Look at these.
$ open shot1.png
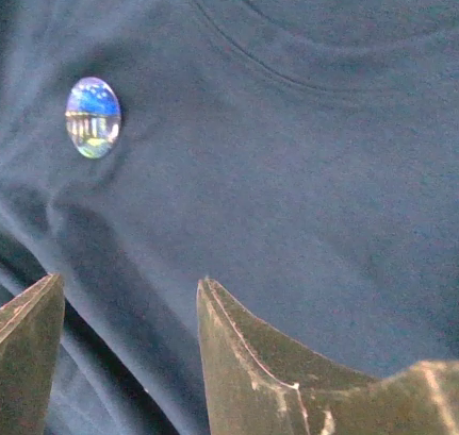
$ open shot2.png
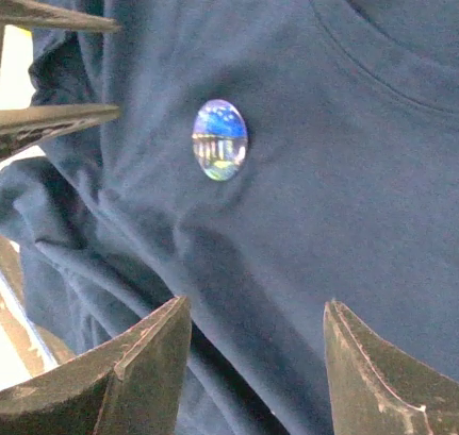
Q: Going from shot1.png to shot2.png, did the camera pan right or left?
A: Left
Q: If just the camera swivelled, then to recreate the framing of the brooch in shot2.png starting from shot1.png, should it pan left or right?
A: Left
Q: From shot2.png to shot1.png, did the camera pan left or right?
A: Right
